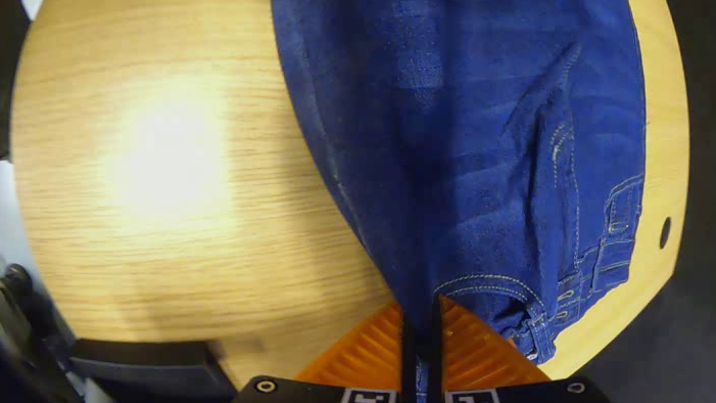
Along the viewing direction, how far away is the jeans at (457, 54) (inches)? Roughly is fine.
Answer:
~5 in
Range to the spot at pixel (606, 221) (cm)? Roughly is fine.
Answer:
~21 cm
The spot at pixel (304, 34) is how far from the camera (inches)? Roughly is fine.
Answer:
~5 in
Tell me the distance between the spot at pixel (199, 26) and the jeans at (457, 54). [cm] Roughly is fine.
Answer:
~12 cm
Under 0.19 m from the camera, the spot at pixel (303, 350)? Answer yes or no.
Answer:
yes
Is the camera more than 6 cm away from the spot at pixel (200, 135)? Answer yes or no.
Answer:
yes
